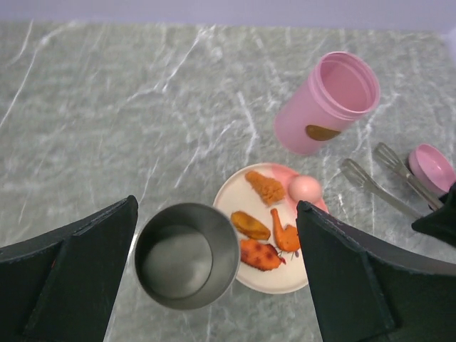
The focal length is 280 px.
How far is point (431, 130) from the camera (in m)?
0.640
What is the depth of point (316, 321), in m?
0.430
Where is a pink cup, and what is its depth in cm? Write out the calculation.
Position in the image: (339, 92)
Endpoints: (276, 136), (369, 67)
Span in the image = √((369 − 276)² + (136 − 67)²) = 116 px
Actual span ≈ 18.3 cm
Distance from the camera = focal length × actual span ÷ span in the image = 280 × 18.3 ÷ 116 = 44.2 cm
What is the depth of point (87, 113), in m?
0.452
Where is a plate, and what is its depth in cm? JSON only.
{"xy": [236, 195], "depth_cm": 45.8}
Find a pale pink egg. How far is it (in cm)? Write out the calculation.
Position in the image: (304, 188)
Endpoints: (288, 186), (322, 191)
Span in the image = √((322 − 288)² + (191 − 186)²) = 34 px
Actual span ≈ 5.4 cm
Distance from the camera = focal length × actual span ÷ span in the image = 280 × 5.4 ÷ 34 = 44.5 cm
